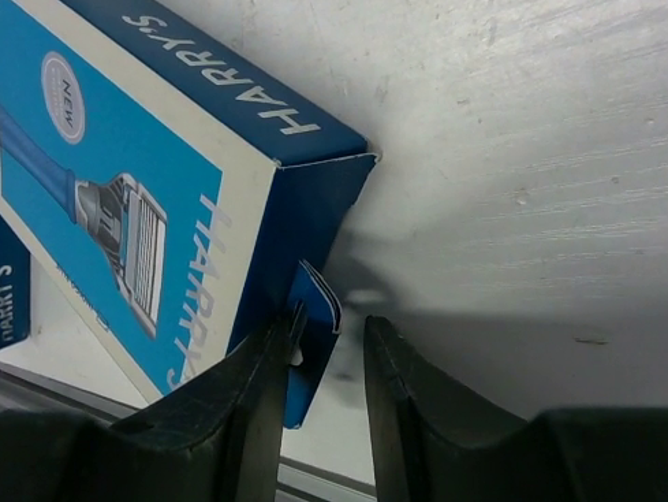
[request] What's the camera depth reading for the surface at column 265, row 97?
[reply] Roughly 5 in from the viewpoint.
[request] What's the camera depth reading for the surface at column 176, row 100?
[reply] Roughly 5 in from the viewpoint.
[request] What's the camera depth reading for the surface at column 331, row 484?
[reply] Roughly 8 in from the viewpoint.
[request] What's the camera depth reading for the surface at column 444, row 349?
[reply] Roughly 6 in from the viewpoint.
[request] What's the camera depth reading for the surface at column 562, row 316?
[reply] Roughly 5 in from the viewpoint.
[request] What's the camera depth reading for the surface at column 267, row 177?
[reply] Roughly 4 in from the viewpoint.
